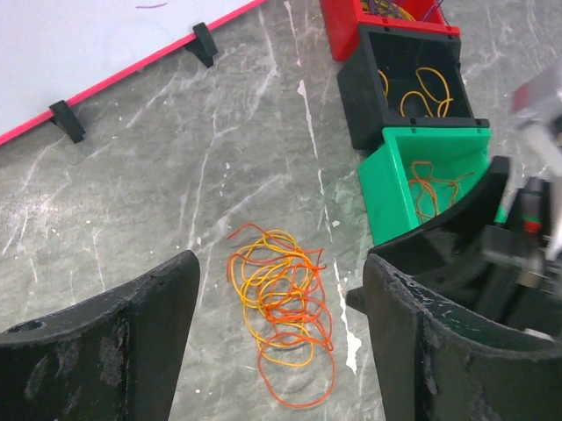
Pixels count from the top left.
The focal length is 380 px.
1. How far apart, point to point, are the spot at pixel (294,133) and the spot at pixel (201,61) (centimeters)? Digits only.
12.6
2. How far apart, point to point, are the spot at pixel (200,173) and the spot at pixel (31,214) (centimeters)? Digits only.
14.7
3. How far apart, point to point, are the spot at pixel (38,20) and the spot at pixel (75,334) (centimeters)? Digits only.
32.6
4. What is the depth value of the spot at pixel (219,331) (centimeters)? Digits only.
34.1
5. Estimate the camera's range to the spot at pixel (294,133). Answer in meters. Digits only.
0.423
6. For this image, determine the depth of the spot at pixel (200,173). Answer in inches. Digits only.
14.9
